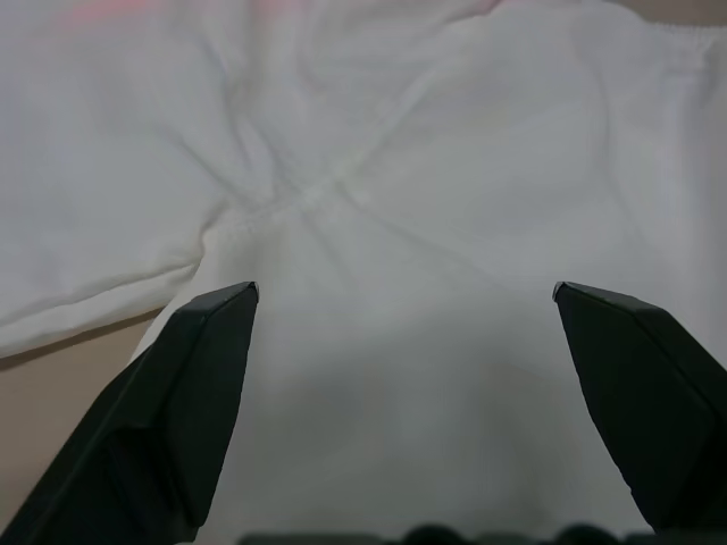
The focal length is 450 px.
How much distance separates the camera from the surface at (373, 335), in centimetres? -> 13.9 cm.
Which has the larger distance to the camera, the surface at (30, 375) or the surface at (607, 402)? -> The surface at (30, 375).
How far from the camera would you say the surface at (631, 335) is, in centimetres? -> 7.6 cm.
